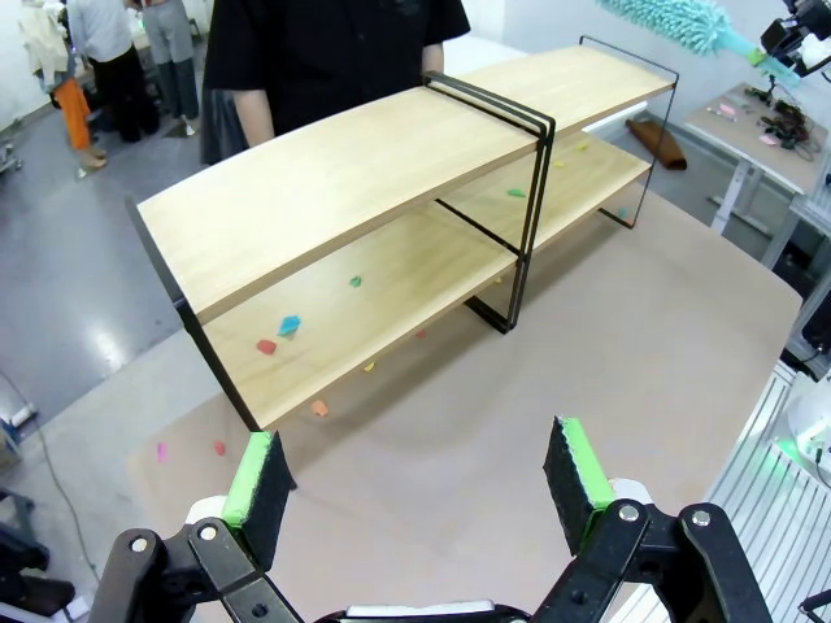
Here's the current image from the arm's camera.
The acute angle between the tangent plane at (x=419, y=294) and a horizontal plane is 2°.
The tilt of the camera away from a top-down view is 41°.
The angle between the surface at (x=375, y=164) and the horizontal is 1°.
